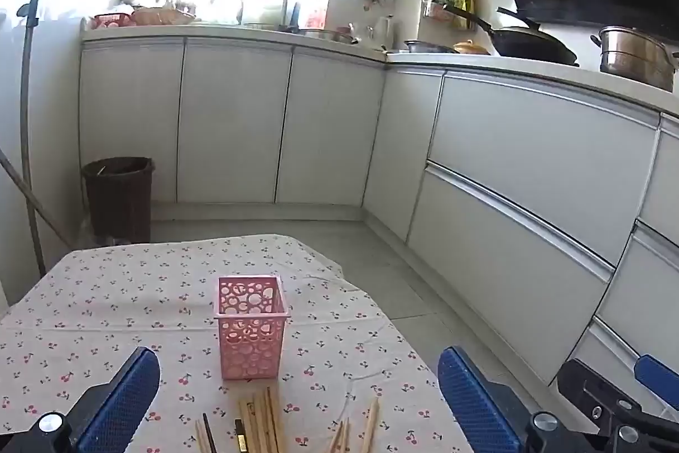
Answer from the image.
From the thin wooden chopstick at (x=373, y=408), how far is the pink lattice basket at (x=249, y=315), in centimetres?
17.8 centimetres
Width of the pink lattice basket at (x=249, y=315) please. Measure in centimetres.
6.9 centimetres
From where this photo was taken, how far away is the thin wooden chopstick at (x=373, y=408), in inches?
14.2 inches
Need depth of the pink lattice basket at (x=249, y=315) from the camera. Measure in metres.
0.335 metres
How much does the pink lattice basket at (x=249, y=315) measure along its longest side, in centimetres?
12.0 centimetres
